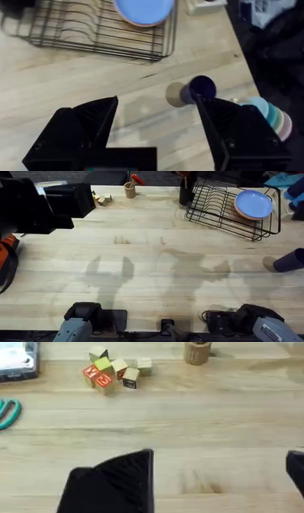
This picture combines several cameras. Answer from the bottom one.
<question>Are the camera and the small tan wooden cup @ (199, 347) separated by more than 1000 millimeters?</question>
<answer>No</answer>
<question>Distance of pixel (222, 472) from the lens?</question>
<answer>Approximately 558 millimeters.</answer>
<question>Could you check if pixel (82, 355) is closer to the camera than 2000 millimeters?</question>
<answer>Yes</answer>
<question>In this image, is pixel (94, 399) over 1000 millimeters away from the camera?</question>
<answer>No</answer>
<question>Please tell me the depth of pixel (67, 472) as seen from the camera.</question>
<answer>Somewhere near 559 millimeters.</answer>
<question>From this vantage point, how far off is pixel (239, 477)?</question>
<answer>Pixel (239, 477) sits about 552 millimeters away.</answer>
